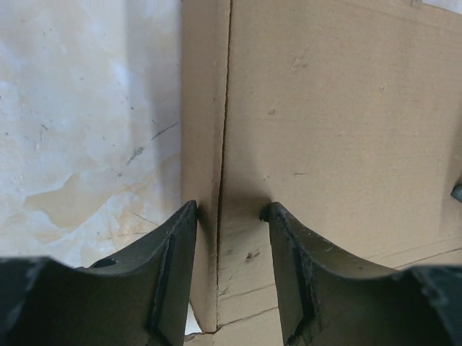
remaining fingertip advance to the cardboard seen at (325, 113) = 4.5 cm
hand lateral shift for the cardboard seen at (325, 113) = right: 4.9 cm
